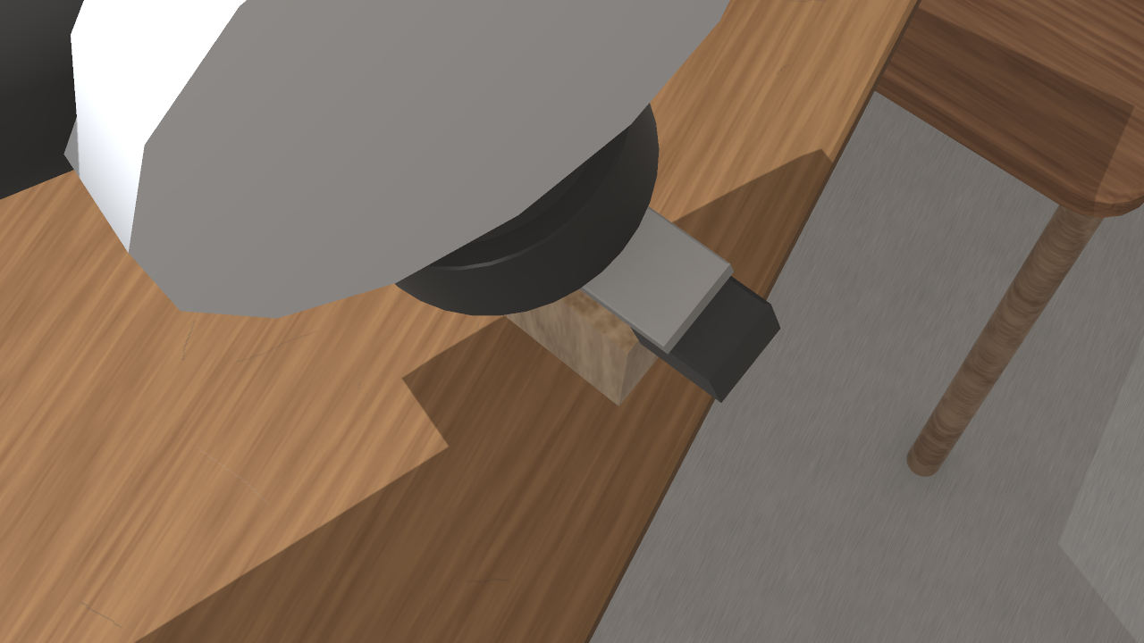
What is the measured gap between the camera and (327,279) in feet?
0.98

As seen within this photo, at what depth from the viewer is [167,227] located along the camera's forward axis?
258 mm

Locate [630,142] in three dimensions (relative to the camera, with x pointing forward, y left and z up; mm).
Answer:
(389, -11, 34)

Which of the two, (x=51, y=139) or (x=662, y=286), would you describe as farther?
(x=662, y=286)

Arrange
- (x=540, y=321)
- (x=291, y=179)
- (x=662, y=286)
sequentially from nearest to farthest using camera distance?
(x=291, y=179)
(x=662, y=286)
(x=540, y=321)

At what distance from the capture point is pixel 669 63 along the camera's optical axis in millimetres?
309

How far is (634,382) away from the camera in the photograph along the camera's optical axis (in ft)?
1.74

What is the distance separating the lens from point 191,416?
620 millimetres

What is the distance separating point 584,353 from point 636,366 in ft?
0.04

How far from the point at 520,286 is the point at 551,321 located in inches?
3.44

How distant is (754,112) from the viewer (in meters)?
0.69

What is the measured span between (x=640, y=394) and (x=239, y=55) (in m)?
0.41

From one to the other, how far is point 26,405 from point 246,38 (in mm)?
408

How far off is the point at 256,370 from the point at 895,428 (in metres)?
1.09

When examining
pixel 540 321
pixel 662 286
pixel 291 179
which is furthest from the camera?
pixel 540 321

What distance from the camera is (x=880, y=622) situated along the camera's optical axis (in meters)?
1.58

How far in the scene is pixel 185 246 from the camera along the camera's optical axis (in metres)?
0.27

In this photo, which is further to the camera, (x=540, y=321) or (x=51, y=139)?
(x=540, y=321)

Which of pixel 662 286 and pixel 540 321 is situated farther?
pixel 540 321

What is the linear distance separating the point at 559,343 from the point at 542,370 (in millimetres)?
124

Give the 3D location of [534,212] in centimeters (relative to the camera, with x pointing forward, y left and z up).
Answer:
(37.8, 0.7, 2.0)

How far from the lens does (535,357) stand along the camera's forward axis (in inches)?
25.15

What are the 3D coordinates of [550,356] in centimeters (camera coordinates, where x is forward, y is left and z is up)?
(63.9, 0.7, -1.1)
